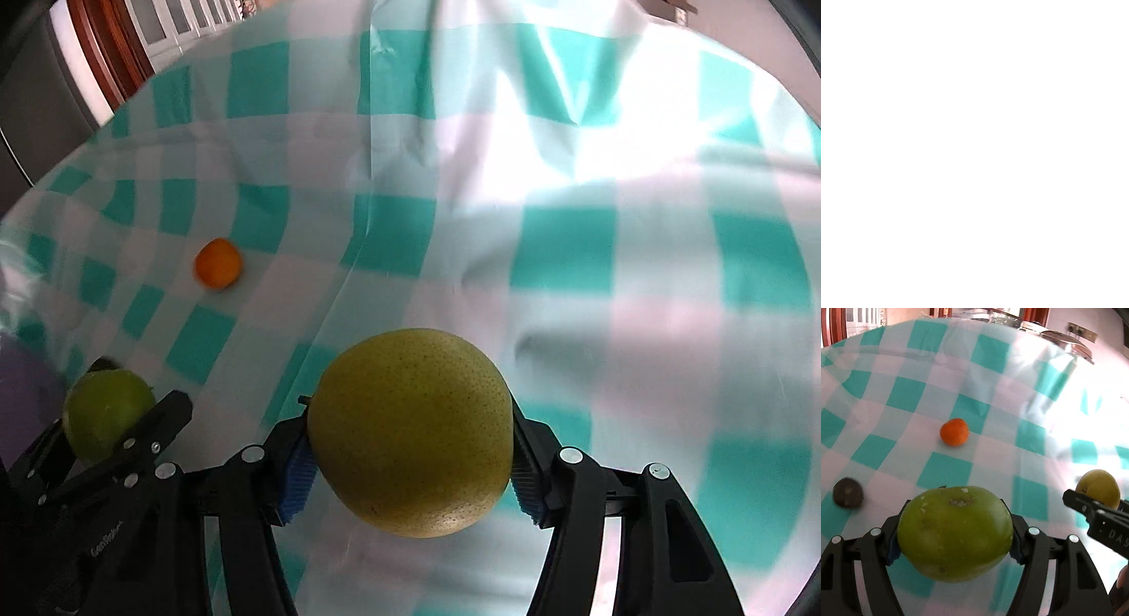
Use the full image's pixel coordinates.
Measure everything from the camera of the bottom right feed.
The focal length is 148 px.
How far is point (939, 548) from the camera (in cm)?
5.9
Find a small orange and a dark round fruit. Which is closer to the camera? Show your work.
Small orange: pixel (954, 431), depth ~ 18.8 cm
Dark round fruit: pixel (848, 492), depth ~ 12.2 cm
Depths: 12.2 < 18.8
Answer: dark round fruit
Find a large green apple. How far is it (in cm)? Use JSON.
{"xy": [955, 533], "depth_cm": 6.1}
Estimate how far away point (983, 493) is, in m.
0.082
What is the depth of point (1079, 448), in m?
0.204
